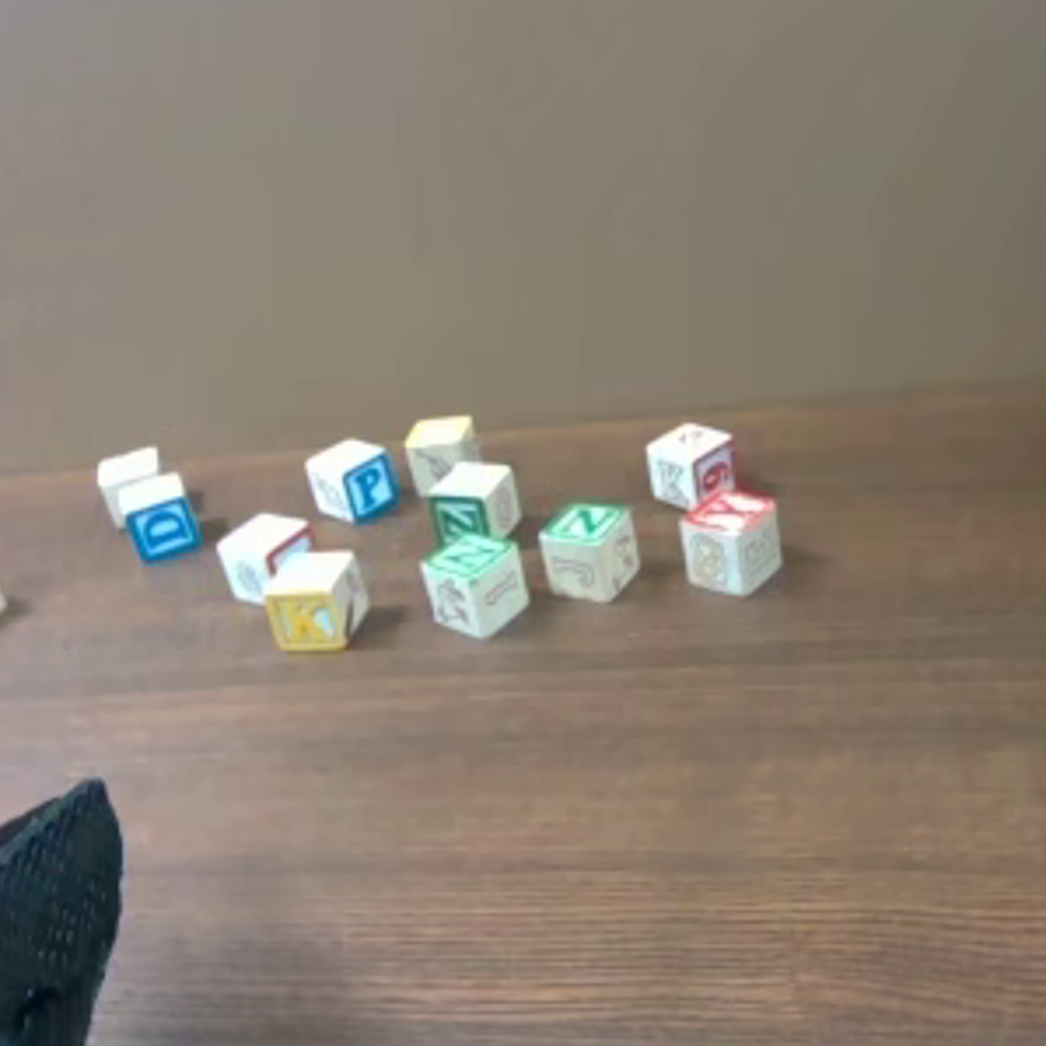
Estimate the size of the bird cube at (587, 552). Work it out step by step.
True span ~ 4.0 cm
Endpoints: (543, 552), (638, 552)
Span in pixels = 638 - 543 = 95 px
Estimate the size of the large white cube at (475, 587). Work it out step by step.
True span ~ 4.0 cm
Endpoints: (475, 536), (475, 634)
Span in pixels = 634 - 536 = 98 px
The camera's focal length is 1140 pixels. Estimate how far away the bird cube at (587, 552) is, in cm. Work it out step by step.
Depth = focal length * true span / span in pixels = 1140 * 4.0 / 95 = 48.0 cm
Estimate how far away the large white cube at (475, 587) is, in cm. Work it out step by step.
Depth = focal length * true span / span in pixels = 1140 * 4.0 / 98 = 46.5 cm
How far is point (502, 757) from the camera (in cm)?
39.6
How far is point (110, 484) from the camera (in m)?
0.591
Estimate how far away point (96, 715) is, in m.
0.453
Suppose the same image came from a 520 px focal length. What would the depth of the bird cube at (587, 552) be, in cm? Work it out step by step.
Depth = focal length * true span / span in pixels = 520 * 4.0 / 95 = 21.9 cm
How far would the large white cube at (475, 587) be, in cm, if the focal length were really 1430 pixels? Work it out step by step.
Depth = focal length * true span / span in pixels = 1430 * 4.0 / 98 = 58.4 cm
